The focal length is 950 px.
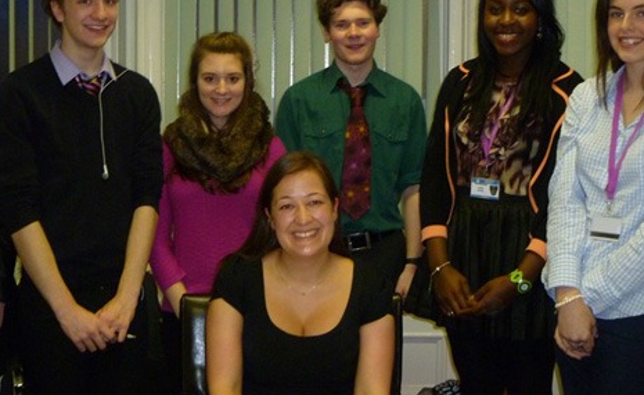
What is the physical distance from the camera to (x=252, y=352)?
2365 millimetres

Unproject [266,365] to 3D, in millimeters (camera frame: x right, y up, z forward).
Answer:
(-138, -417, 2353)

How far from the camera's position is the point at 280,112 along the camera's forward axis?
131 inches

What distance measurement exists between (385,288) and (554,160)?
69 centimetres

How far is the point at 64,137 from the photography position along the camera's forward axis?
267 cm

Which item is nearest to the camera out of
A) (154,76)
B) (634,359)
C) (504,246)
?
(634,359)

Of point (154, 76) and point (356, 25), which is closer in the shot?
point (356, 25)

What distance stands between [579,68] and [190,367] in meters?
2.68

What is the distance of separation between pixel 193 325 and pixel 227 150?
707 millimetres

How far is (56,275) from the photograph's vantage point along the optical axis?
2.63 meters

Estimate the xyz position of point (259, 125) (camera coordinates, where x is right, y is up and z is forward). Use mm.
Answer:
(-203, 234, 3066)

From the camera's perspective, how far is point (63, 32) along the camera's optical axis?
110 inches

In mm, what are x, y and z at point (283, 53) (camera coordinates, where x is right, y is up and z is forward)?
(-177, 655, 4296)

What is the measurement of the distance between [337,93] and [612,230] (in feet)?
3.80

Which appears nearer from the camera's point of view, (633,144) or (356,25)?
(633,144)

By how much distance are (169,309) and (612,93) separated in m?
1.53

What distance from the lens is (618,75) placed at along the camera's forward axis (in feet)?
8.23

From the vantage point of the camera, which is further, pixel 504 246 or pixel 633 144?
pixel 504 246

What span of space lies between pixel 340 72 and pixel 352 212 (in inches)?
19.1

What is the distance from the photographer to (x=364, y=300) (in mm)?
2414

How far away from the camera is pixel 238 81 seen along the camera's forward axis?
3060 mm

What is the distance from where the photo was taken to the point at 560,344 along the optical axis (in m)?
2.49

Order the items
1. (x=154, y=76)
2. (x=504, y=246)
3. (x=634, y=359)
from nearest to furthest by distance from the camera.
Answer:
(x=634, y=359) < (x=504, y=246) < (x=154, y=76)
